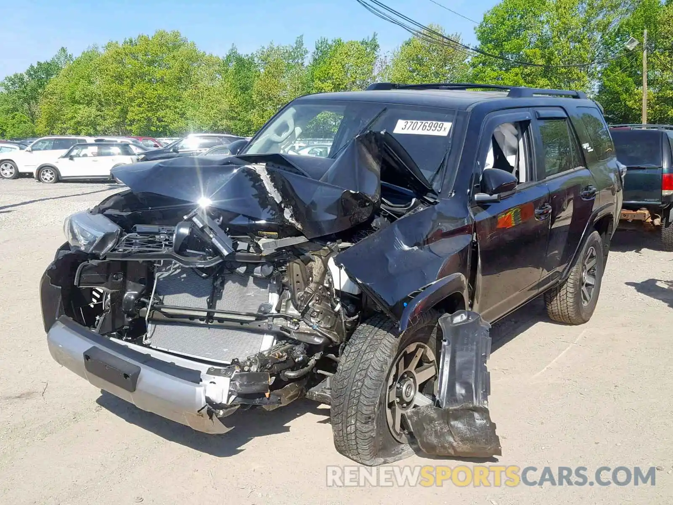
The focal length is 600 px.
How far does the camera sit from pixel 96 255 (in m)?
3.70

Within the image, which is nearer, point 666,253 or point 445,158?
point 445,158

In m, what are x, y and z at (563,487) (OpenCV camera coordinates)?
(1.26, 1.30, 3.36)

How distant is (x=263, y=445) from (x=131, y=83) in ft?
167

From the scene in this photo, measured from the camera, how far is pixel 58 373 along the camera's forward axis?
472 cm

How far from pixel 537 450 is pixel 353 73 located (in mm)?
32454

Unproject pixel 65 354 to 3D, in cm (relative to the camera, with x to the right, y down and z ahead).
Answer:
(-157, 59, 351)

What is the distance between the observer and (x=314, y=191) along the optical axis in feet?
10.8

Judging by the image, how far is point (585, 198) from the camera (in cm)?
524

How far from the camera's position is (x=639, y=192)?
9.40m

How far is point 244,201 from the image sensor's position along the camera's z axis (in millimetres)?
3383

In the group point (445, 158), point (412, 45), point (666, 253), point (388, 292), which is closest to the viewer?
point (388, 292)

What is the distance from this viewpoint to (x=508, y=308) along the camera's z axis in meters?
4.44

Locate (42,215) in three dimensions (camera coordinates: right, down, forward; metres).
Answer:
(-6.07, -0.77, 12.51)

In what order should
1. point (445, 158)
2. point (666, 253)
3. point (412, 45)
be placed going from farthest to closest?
point (412, 45) → point (666, 253) → point (445, 158)

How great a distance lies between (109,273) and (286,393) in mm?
1511

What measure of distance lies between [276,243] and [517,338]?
10.6ft

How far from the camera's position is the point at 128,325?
411 cm

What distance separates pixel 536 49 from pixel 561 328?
36.1m

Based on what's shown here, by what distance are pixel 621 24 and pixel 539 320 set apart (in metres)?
43.0

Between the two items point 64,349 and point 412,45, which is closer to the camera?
point 64,349

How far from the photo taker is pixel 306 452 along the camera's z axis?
3645mm

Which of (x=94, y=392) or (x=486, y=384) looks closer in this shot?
(x=486, y=384)
